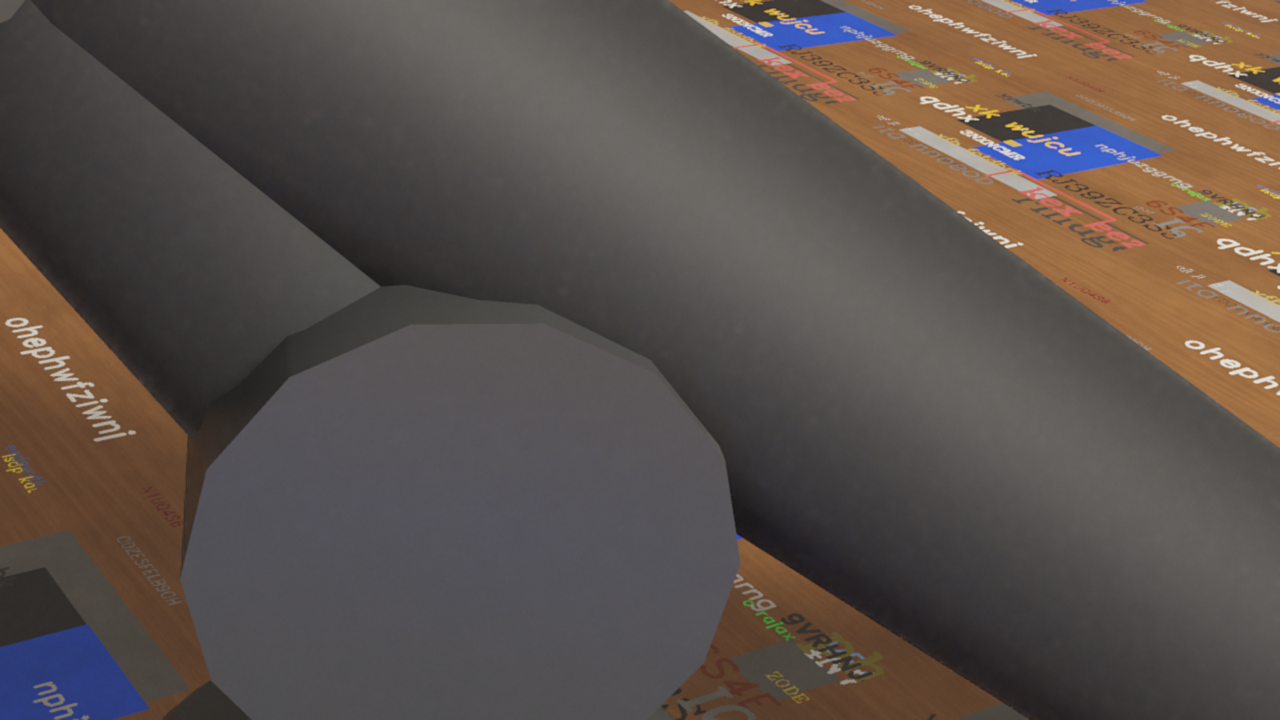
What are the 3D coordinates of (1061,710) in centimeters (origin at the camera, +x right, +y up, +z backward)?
(9.2, -7.6, -45.3)

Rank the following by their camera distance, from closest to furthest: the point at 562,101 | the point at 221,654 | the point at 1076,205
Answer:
the point at 562,101, the point at 221,654, the point at 1076,205

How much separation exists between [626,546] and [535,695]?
1.51 inches

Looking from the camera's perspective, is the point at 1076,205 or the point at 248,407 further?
the point at 1076,205

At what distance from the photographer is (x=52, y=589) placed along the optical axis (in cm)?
62.0

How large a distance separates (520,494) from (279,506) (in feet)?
0.150

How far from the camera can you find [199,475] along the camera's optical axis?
397 mm

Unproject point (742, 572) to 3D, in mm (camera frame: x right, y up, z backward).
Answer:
(33, -68, -661)

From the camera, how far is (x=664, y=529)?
0.408 m

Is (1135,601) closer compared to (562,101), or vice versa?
(562,101)

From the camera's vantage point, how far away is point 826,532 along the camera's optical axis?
1.382ft

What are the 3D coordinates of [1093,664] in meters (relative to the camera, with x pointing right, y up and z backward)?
(0.096, -0.064, -0.438)

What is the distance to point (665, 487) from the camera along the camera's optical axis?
40.3 centimetres

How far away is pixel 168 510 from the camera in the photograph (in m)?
0.666

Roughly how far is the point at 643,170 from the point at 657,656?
0.102m

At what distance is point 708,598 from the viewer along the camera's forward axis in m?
0.417

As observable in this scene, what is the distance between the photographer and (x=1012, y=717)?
0.602 meters

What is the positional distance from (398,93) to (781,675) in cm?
29.3

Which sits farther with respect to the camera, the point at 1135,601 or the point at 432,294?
the point at 1135,601

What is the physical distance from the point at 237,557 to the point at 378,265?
62 mm

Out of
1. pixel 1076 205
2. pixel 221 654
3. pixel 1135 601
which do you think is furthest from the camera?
pixel 1076 205

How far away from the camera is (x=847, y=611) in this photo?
64.6cm

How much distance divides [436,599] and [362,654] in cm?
1.9
